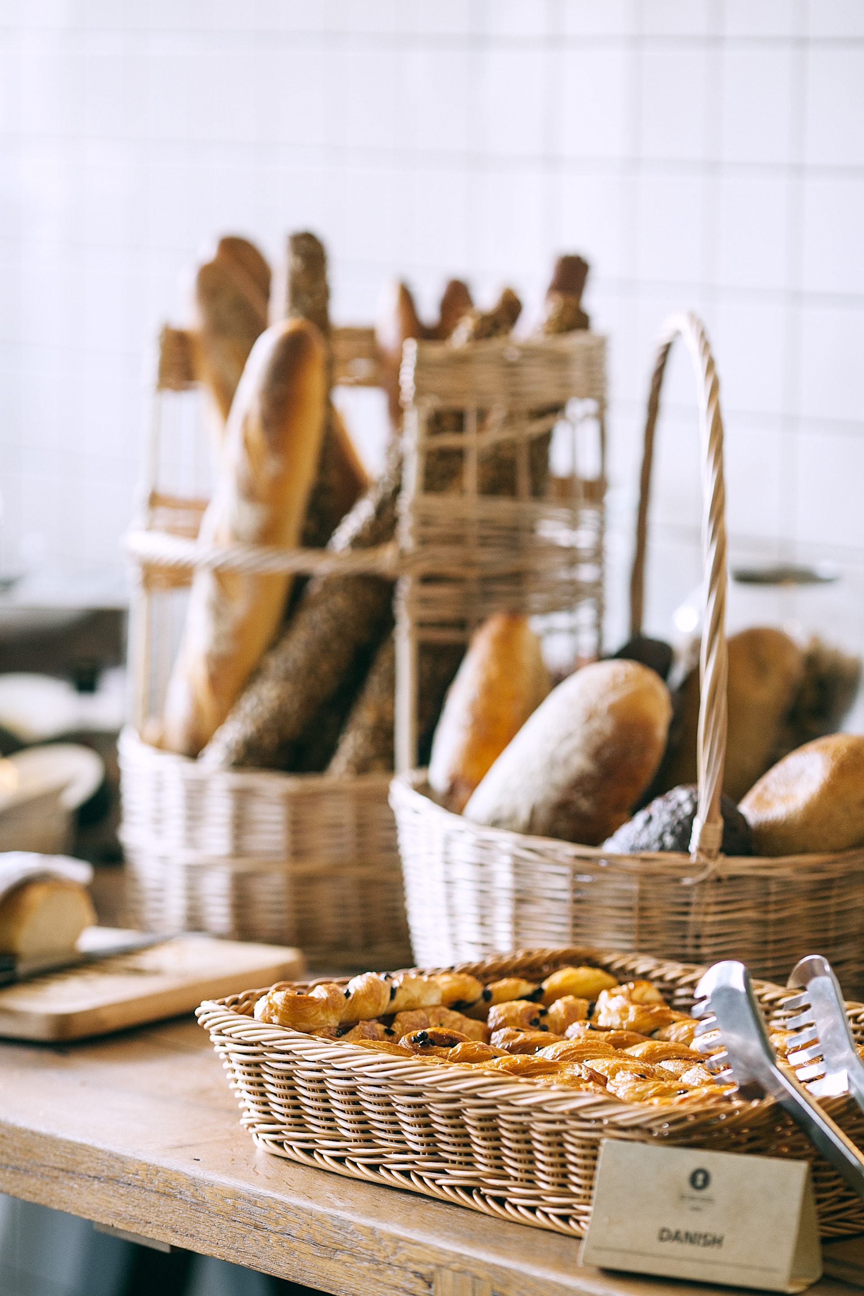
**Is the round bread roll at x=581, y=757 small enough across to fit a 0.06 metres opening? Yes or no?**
no

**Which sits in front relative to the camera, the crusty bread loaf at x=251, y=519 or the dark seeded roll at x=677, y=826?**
the dark seeded roll

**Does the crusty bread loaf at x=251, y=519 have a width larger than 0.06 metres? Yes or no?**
yes

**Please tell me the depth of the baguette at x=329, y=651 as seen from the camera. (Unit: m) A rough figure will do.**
about 2.0 metres

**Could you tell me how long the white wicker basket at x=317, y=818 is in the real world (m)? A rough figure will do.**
about 0.6 metres

